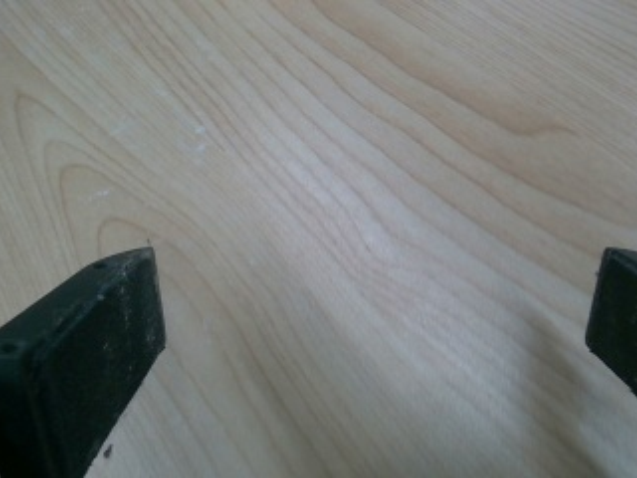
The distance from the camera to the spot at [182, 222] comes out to 14 cm.
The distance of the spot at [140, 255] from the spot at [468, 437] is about 9 cm.
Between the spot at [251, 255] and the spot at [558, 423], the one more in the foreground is the spot at [558, 423].
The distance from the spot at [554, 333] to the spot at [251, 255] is 9 cm.
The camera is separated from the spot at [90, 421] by 7 cm.
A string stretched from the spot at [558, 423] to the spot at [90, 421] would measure 10 cm.
